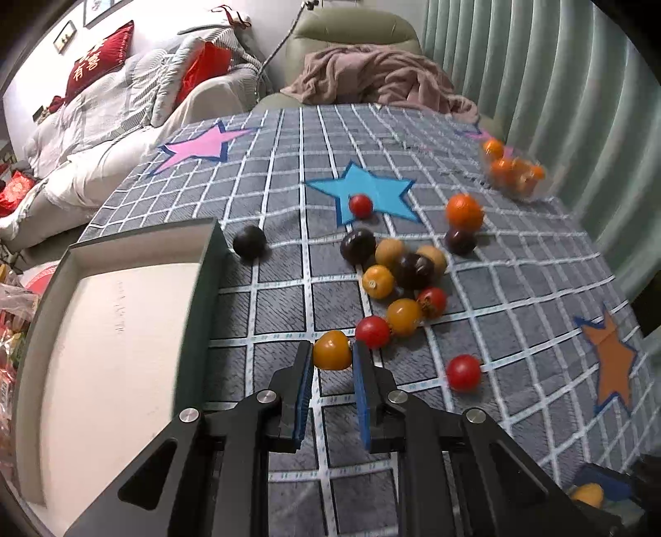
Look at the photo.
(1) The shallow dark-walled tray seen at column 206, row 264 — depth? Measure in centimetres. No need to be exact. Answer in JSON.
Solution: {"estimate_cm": 16}
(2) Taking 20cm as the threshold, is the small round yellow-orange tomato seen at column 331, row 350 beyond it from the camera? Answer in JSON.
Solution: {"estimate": false}
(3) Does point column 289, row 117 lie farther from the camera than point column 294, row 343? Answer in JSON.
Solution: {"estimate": true}
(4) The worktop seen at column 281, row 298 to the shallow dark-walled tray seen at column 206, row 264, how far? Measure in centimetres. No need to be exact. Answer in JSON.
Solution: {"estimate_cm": 6}
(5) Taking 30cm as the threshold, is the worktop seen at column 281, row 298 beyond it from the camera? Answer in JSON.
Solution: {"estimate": false}
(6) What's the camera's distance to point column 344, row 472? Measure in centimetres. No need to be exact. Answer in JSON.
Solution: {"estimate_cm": 11}
